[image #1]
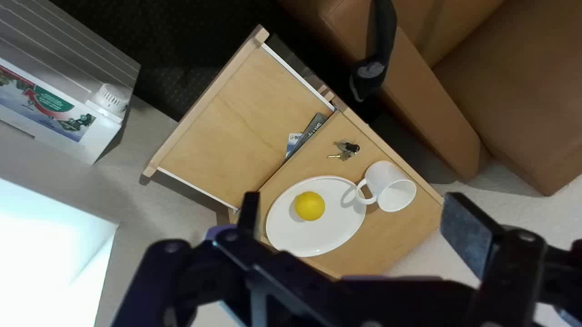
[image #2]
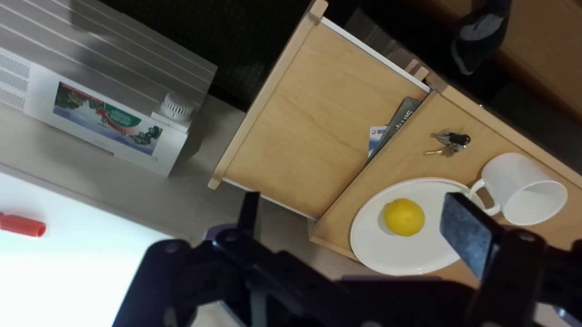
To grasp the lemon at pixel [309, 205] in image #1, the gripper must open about 2.9 inches.
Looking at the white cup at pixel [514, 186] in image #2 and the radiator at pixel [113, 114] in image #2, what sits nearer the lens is the white cup.
